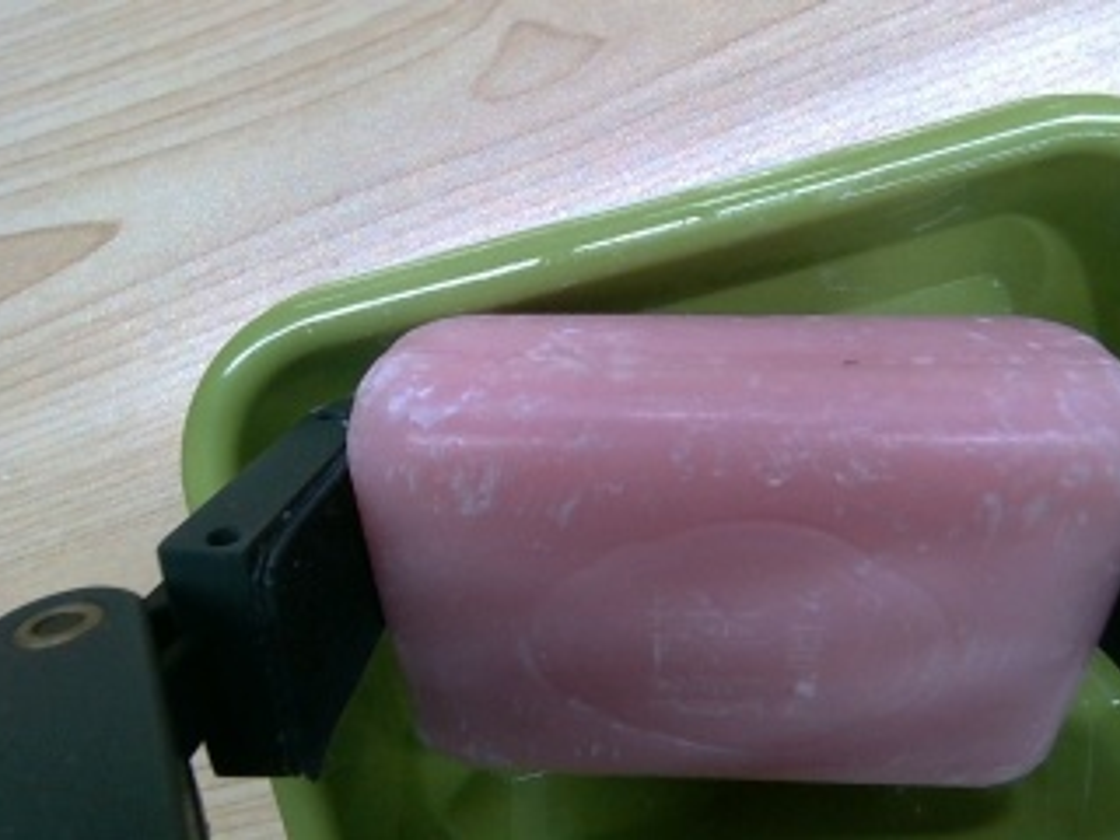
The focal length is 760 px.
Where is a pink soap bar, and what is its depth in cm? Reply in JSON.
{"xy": [754, 533], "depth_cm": 6.9}
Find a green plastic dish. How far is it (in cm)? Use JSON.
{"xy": [1058, 208], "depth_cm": 9.8}
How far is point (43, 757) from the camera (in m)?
0.049
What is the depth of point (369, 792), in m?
0.088
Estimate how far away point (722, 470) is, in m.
0.067
